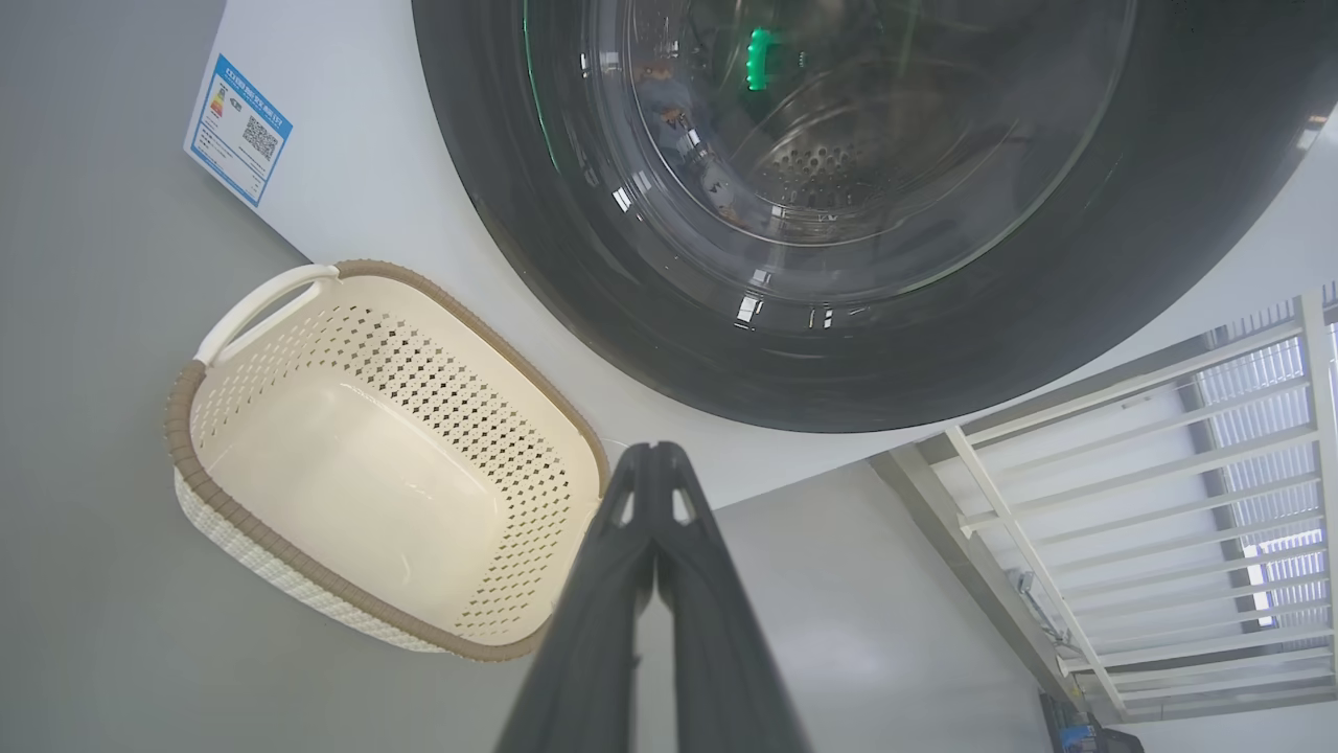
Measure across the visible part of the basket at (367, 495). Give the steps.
Real span ≈ 23.0 cm
Edge pixels: (298, 598), (482, 326)
Span in the image = √((482 - 298)² + (598 - 326)²) = 328 px
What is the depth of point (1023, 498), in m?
1.292
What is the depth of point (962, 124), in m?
0.295
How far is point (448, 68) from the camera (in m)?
0.288
